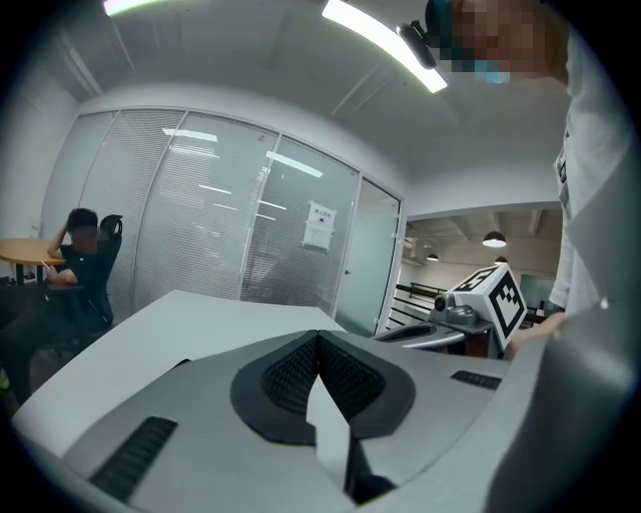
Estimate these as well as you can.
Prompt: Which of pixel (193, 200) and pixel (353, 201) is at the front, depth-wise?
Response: pixel (193, 200)

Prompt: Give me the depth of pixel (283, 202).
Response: about 1.4 meters

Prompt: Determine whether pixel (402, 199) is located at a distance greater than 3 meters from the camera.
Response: no

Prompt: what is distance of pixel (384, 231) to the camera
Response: about 2.1 meters

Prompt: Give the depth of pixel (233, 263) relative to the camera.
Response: about 1.3 meters

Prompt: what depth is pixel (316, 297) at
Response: about 1.6 meters

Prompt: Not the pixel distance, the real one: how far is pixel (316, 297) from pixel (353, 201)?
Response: about 1.2 meters

